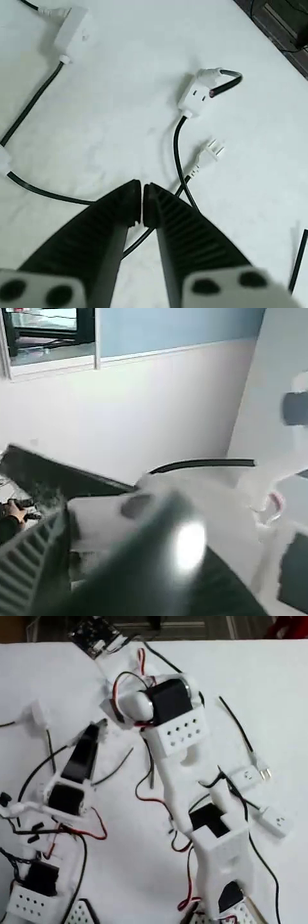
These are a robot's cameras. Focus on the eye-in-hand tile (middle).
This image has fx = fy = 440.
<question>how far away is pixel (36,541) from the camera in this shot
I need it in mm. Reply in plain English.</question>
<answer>Pixel (36,541) sits 104mm from the camera.</answer>
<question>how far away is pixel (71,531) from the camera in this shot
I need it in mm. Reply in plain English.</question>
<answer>Pixel (71,531) sits 120mm from the camera.</answer>
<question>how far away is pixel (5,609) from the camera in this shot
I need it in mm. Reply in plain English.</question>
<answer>Pixel (5,609) sits 87mm from the camera.</answer>
